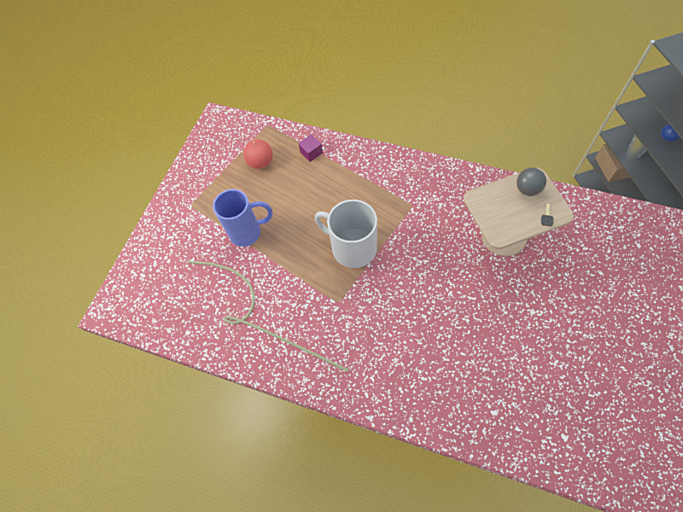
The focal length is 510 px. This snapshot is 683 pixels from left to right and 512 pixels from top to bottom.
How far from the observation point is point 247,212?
94.5 centimetres

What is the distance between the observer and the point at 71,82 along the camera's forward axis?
2.504 metres

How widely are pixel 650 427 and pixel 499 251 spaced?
1.255 ft

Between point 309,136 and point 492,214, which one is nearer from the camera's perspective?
point 492,214

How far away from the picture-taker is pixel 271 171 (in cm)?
110.6

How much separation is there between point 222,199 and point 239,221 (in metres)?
0.062

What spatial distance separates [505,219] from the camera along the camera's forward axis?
885 millimetres

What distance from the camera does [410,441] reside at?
0.844 metres

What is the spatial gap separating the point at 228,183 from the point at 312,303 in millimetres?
340

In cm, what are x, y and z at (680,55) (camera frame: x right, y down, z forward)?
(96.2, -56.9, 143.9)

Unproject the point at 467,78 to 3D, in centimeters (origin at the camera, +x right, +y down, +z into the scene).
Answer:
(58.3, -82.4, 234.4)

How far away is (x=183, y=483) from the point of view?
1654 mm

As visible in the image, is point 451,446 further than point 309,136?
No

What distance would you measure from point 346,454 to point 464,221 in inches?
38.99

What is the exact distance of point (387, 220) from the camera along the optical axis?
103.2 cm

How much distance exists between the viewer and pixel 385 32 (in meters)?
2.511

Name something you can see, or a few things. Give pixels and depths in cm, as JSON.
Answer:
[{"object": "ball", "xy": [531, 182], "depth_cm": 86.3}, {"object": "mug", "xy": [243, 224], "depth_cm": 95.8}, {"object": "block", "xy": [311, 148], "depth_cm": 108.6}]

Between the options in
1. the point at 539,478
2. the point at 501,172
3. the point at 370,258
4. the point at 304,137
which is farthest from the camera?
the point at 304,137
